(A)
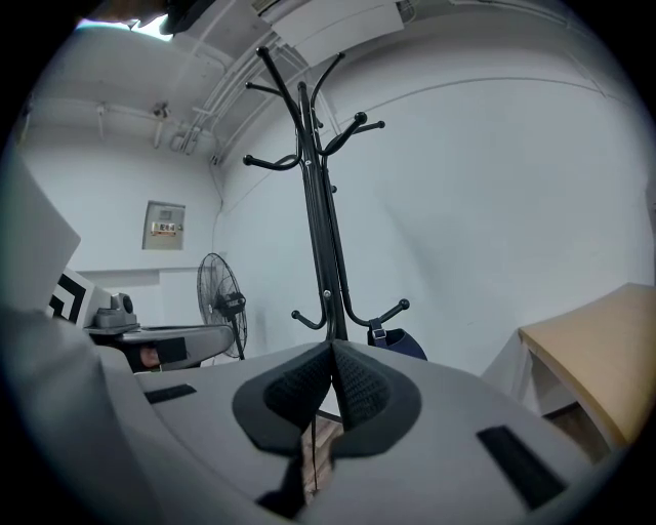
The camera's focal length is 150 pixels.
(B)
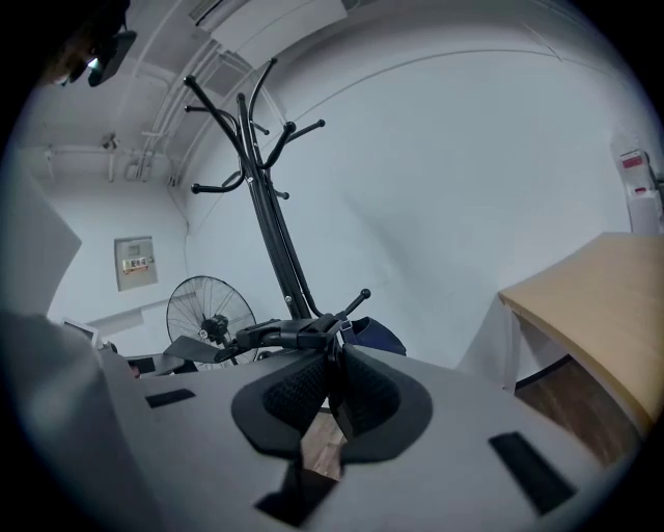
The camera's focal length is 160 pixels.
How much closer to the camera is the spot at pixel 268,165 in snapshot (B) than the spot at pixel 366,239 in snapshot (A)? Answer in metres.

0.544 m

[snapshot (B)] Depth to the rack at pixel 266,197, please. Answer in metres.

About 0.295 m

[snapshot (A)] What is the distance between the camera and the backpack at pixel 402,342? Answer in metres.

About 0.243 m

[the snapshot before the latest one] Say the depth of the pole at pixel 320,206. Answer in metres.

About 0.284 m

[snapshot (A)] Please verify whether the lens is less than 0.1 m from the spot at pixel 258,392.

Yes

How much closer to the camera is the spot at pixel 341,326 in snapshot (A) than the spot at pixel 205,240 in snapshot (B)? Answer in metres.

1.260 m

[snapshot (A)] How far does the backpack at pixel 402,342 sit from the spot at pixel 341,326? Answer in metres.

About 0.112 m

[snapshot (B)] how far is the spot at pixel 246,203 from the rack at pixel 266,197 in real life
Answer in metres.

About 1.140 m

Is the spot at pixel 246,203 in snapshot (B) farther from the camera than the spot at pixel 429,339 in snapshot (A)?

Yes

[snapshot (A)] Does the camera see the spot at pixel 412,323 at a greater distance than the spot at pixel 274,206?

No

